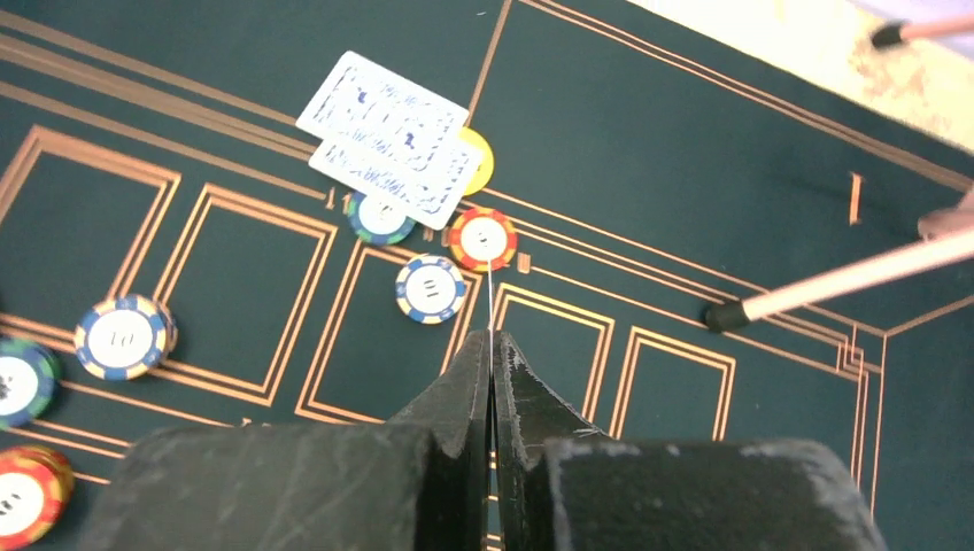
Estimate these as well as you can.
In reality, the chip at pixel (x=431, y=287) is four centimetres wide.
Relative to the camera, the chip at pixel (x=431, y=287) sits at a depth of twenty-nine centimetres.
